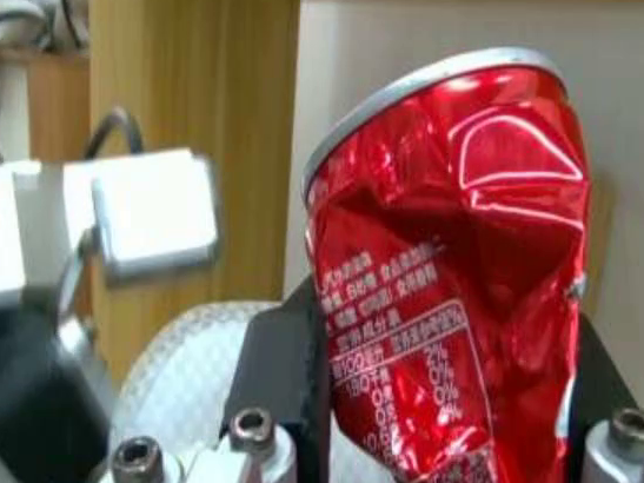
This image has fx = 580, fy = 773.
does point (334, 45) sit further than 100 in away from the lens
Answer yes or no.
No
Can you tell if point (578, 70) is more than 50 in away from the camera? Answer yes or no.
No
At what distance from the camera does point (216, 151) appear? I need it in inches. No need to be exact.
41 in
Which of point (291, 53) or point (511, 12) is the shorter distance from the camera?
Point (511, 12)
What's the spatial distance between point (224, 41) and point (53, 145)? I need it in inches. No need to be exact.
13 in
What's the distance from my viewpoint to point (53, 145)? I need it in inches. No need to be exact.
41 in
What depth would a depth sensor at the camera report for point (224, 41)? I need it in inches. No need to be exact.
41 in
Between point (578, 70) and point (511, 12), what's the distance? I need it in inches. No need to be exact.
5 in
